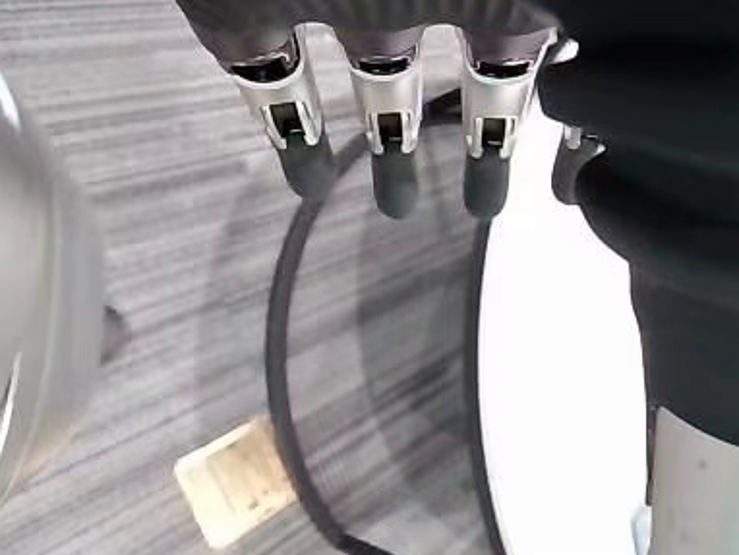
Quick one: how much further out is the spot at (561, 407) than the spot at (701, 395)? In centimeters, please.
=> The spot at (561, 407) is farther from the camera than the spot at (701, 395) by 36 centimeters.
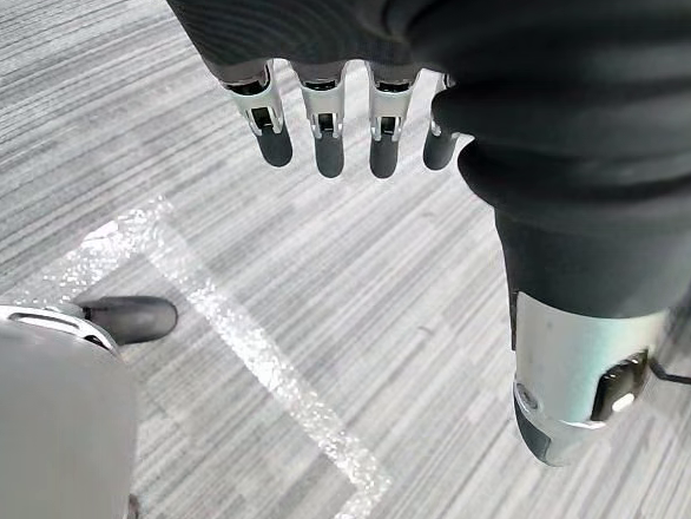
Quick one: how much further out is the spot at (212, 414) than the spot at (228, 44)? In centimeters, please.
=> The spot at (212, 414) is farther from the camera than the spot at (228, 44) by 46 centimeters.
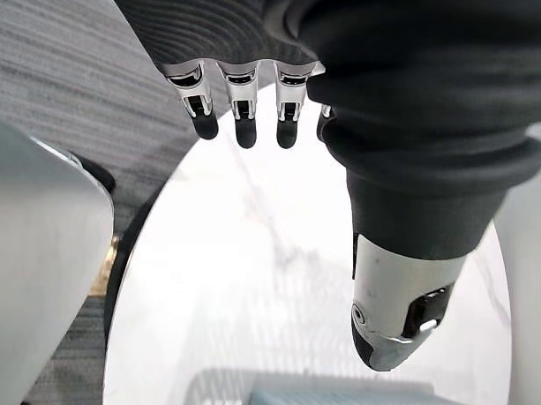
Quick one: how much further out is the spot at (296, 374) than the spot at (376, 282)? In centimeters, please.
=> The spot at (296, 374) is farther from the camera than the spot at (376, 282) by 23 centimeters.
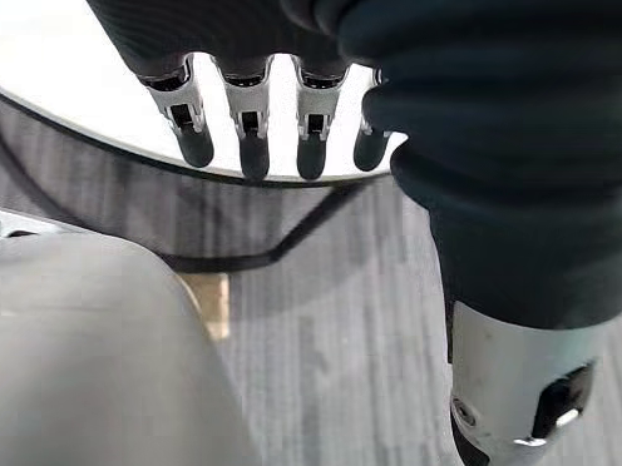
Quick one: how much further out is the spot at (279, 269) than the spot at (497, 312)? In centimeters, please.
=> The spot at (279, 269) is farther from the camera than the spot at (497, 312) by 58 centimeters.
